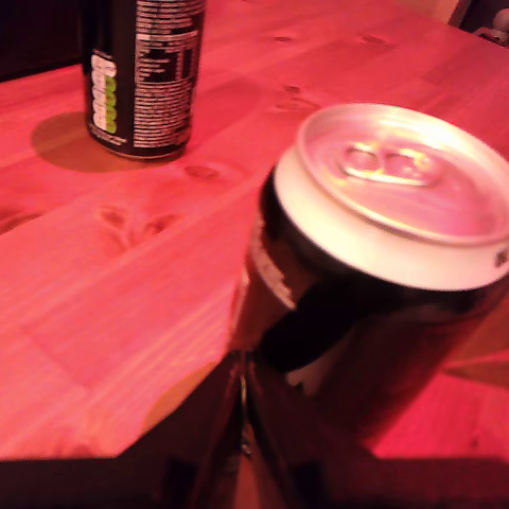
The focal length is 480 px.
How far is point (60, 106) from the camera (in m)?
0.319
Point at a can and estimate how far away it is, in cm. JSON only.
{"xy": [381, 257], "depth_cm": 9.8}
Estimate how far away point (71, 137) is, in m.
0.296
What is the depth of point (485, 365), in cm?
22.2
